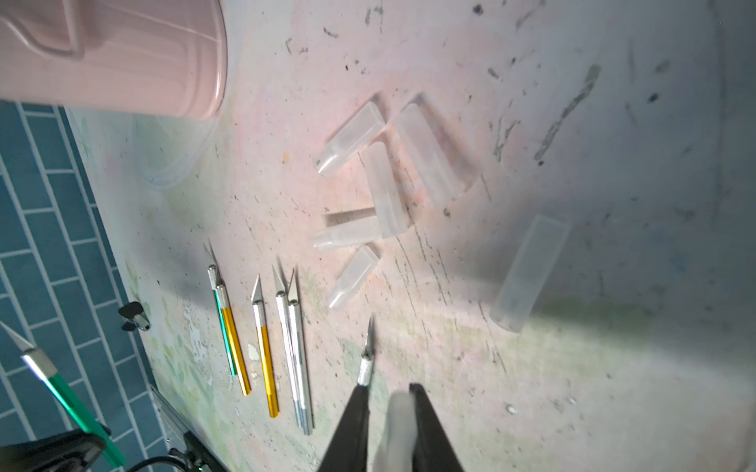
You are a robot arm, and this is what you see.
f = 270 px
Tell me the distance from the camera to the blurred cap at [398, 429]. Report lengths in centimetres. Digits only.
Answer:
7.5
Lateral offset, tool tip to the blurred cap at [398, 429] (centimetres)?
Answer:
right: 0.4
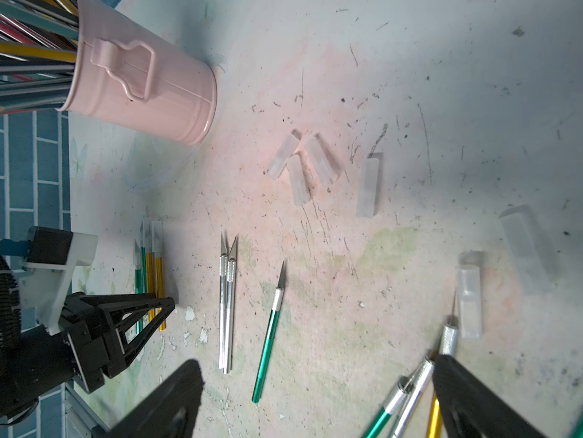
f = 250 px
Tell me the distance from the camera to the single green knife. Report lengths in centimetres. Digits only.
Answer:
23.5
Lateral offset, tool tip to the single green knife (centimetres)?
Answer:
left: 4.2
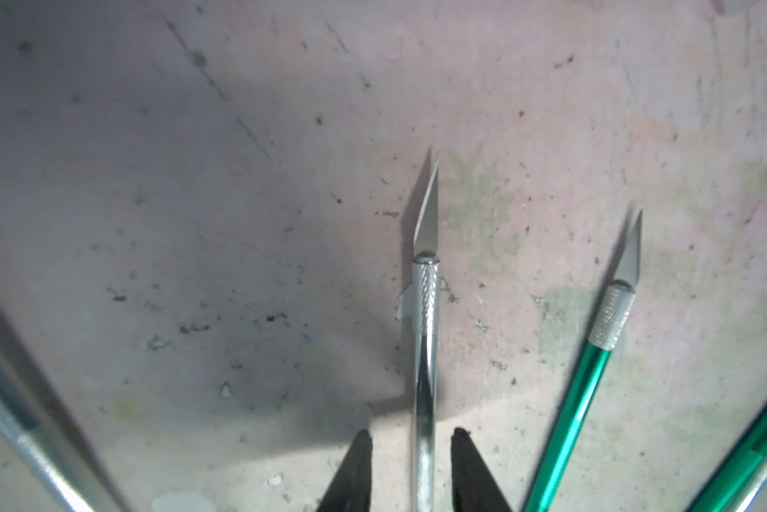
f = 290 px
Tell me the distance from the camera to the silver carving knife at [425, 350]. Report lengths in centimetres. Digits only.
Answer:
9.0
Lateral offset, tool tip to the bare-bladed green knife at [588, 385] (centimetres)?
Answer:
right: 6.1
